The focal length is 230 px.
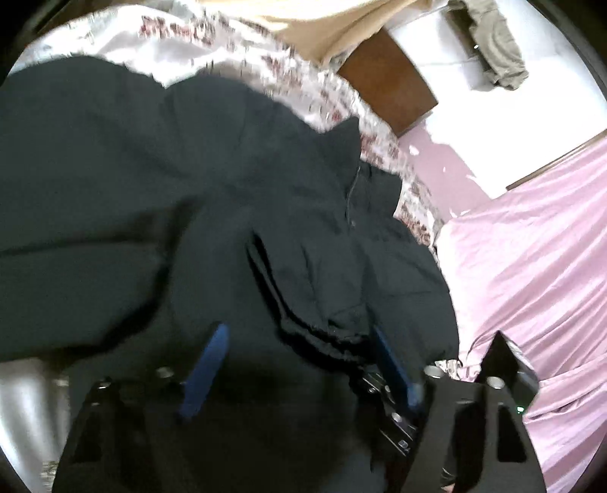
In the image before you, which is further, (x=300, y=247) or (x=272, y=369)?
(x=300, y=247)

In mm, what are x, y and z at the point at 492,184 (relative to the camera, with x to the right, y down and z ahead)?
(1022, -423, 872)

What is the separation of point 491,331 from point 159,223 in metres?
0.992

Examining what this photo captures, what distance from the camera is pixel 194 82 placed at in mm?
157

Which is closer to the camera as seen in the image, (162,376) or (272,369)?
(162,376)

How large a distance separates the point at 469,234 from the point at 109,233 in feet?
3.364

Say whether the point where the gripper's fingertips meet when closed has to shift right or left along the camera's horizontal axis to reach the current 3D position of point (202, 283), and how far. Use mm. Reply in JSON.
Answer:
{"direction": "left", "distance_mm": 53}

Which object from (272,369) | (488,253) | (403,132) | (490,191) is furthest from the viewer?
(403,132)

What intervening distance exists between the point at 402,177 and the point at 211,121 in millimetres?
935

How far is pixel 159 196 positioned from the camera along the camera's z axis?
0.103 metres

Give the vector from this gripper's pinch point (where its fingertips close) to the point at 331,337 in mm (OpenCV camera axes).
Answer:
(21, 14, 21)

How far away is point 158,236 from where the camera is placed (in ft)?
0.325

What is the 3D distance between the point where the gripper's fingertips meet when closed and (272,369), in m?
0.034

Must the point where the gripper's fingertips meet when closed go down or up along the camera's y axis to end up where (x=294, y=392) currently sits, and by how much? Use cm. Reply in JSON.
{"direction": "down", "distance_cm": 4.7}

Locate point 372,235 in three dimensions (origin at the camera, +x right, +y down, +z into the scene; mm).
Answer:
(105, -42, 328)

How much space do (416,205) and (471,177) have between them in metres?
0.635

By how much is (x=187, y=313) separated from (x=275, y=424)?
0.272 feet

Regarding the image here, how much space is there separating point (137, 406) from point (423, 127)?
75.40 inches

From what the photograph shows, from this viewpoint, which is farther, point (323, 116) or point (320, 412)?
point (323, 116)

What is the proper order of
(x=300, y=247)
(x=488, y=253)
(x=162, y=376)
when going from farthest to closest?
1. (x=488, y=253)
2. (x=300, y=247)
3. (x=162, y=376)

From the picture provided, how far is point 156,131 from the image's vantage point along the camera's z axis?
111 millimetres

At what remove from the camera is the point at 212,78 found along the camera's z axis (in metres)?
0.167

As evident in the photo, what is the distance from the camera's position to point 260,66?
0.314m

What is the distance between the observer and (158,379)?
0.063 metres

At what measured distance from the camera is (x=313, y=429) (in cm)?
12.8

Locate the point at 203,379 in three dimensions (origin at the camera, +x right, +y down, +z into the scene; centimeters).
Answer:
(-3.8, 4.5, 7.9)

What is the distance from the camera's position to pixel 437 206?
1114 millimetres
